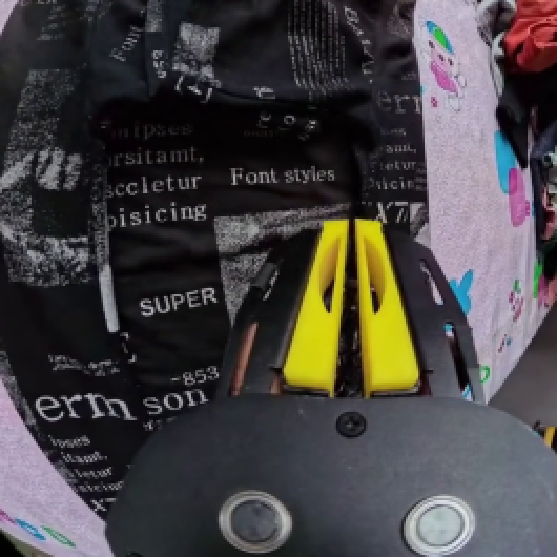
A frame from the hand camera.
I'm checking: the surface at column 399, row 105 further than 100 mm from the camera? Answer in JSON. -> {"estimate": true}
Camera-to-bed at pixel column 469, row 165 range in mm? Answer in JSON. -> {"estimate_mm": 261}
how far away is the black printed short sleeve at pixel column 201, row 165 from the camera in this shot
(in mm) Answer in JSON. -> {"estimate_mm": 145}
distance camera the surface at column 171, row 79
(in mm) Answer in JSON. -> {"estimate_mm": 110}
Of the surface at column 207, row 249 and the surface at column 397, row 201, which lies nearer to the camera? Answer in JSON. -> {"estimate": "surface at column 207, row 249"}
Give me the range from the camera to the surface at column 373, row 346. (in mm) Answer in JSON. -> {"estimate_mm": 71}
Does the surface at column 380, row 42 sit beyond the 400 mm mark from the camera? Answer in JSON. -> {"estimate": false}
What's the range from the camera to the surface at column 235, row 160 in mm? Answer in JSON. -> {"estimate_mm": 152}
